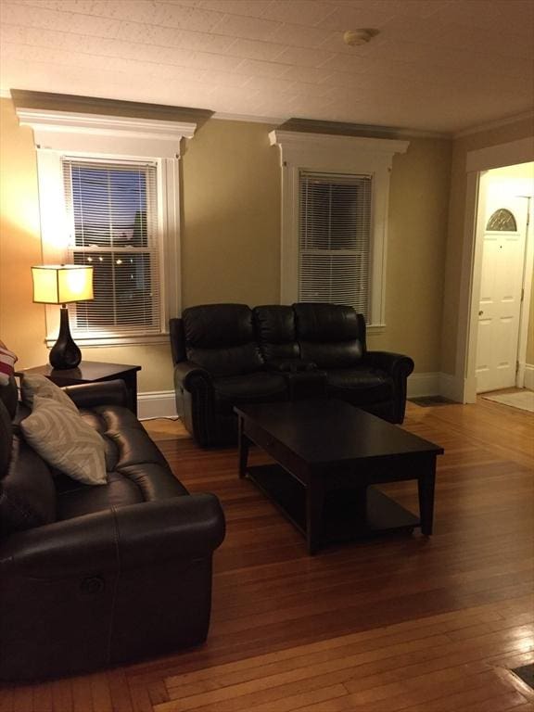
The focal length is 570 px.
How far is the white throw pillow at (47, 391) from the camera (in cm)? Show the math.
Endpoints: (21, 395), (74, 403)
True size ≈ 26.1 cm
Size in the image = √((74 − 21)² + (403 − 395)²) = 54 px
Depth = focal length × true size / size in the image = 570 × 26.1 / 54 = 275.5 cm
